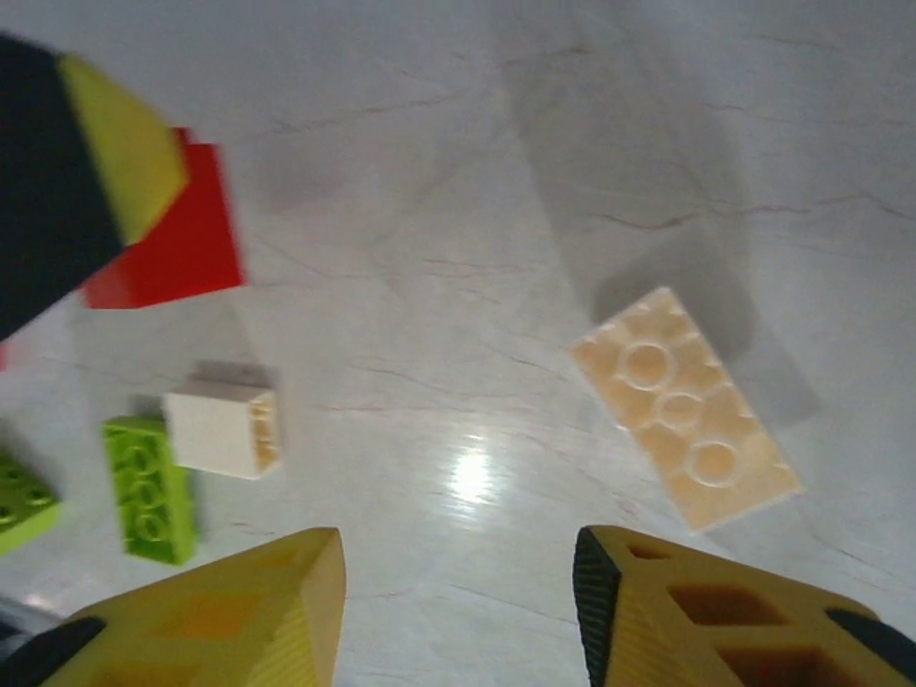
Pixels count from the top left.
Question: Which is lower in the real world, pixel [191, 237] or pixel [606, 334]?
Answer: Pixel [606, 334].

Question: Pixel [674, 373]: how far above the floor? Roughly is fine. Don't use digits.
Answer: Twenty-two millimetres.

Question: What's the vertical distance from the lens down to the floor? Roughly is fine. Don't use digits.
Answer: One hundred seventy-three millimetres.

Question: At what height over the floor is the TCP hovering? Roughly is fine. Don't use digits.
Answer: Ninety-six millimetres.

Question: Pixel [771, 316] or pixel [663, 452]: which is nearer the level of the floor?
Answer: Pixel [771, 316].

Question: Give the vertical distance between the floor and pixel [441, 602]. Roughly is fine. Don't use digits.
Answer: Zero millimetres.

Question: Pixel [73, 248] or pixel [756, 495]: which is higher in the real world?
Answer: Pixel [73, 248].

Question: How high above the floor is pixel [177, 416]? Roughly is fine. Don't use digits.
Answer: Sixteen millimetres.

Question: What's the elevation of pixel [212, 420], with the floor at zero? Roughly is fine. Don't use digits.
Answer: Sixteen millimetres.

